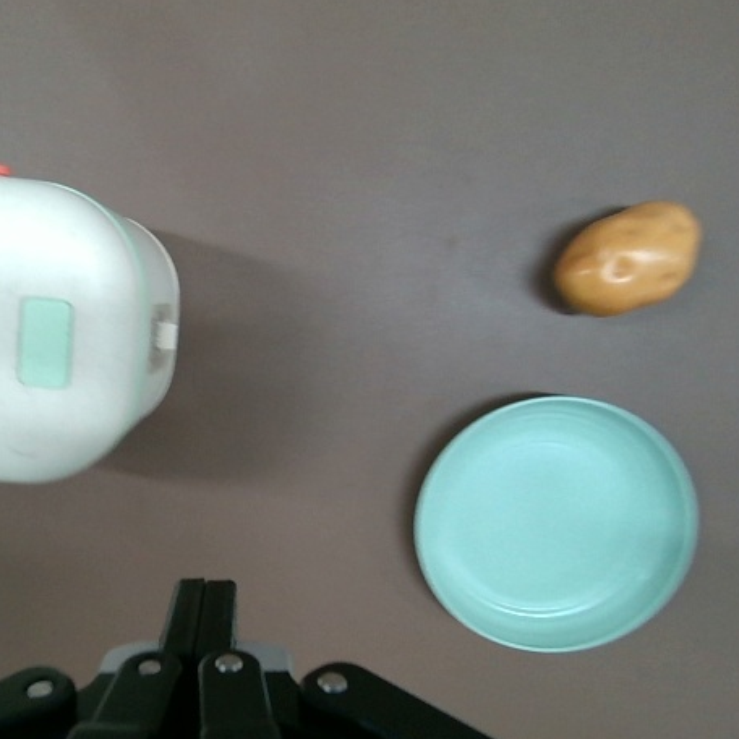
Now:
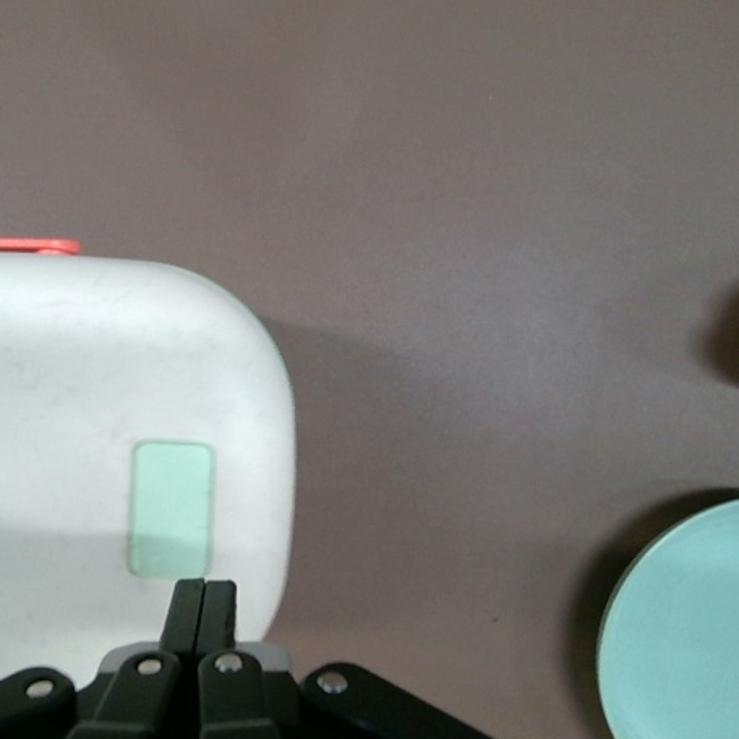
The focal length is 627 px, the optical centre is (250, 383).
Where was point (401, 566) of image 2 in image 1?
[277, 437]
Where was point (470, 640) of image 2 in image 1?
[328, 498]
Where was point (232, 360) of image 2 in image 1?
[88, 248]
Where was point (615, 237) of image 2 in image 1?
[464, 183]
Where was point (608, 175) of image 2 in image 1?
[463, 131]
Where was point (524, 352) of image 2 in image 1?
[384, 274]
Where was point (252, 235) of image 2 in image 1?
[172, 169]
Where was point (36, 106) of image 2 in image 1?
[8, 57]
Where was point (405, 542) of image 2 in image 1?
[282, 418]
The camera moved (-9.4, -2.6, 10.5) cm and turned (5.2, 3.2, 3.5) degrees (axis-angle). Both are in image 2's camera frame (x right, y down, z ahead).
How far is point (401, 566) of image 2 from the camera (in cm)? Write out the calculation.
Same point in image 1: (277, 437)
Lens distortion: small
With the camera's turn undone = (277, 437) rotated by (-5.2, -3.2, -3.5) degrees = (247, 494)
Shift in x = 247 − 401 = -154 px
Pixels from centre = 247 − 250 = -3 px
Depth = (focal length × move right − pixels from centre × move ahead) / shift = (627 × (-9.4) − (-3) × 10.5) / (-154) = (-5893.8 − (-31.5)) / (-154) = -5862.3 / (-154) = 38.1 cm
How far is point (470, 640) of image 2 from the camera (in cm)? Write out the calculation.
Same point in image 1: (328, 498)
Lens distortion: small
With the camera's turn undone = (328, 498) rotated by (-5.2, -3.2, -3.5) degrees = (303, 553)
Shift in x = 303 − 470 = -167 px
Pixels from centre = 303 − 250 = 53 px
Depth = (focal length × move right − pixels from centre × move ahead) / shift = (627 × (-9.4) − 53 × 10.5) / (-167) = (-5893.8 − 556.5) / (-167) = -6450.3 / (-167) = 38.6 cm
